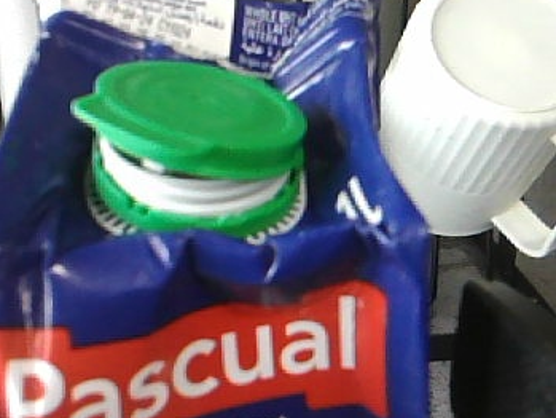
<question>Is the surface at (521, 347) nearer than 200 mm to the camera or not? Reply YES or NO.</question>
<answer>YES.</answer>
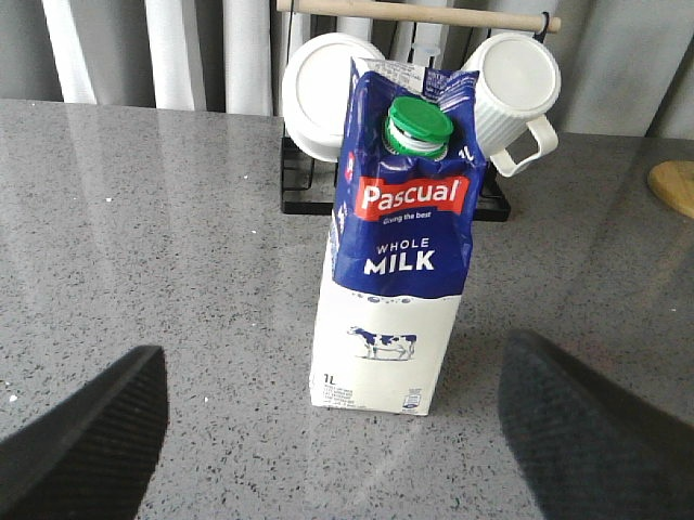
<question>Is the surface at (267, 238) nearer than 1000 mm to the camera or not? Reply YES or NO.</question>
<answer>YES.</answer>
